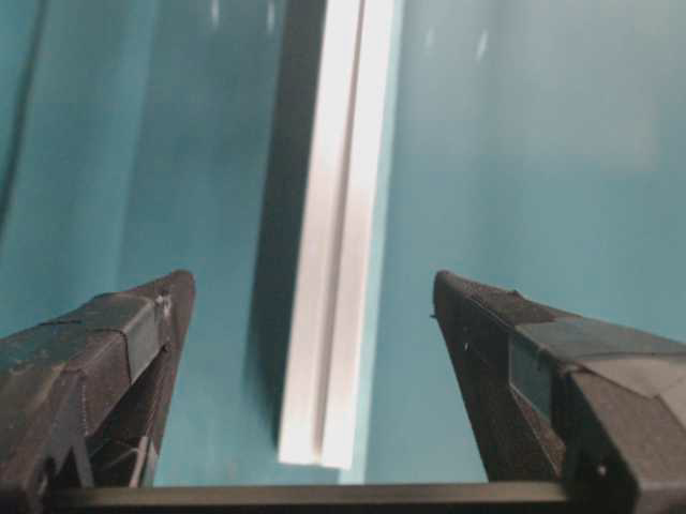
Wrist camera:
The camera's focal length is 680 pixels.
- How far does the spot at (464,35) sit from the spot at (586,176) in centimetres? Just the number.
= 11
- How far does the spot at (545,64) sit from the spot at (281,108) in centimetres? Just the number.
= 16
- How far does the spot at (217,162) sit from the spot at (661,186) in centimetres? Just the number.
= 25
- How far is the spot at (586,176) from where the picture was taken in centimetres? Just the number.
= 39
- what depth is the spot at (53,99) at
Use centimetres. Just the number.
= 37
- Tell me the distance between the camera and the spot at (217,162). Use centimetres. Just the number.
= 37
